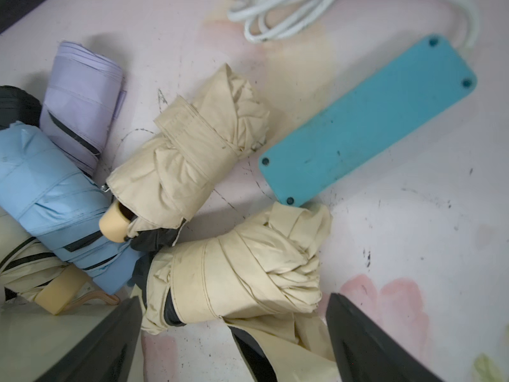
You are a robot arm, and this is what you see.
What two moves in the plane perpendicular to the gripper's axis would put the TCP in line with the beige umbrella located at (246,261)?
You'd move 0.9 centimetres right and 2.6 centimetres down.
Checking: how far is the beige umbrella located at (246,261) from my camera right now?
Around 15.5 centimetres.
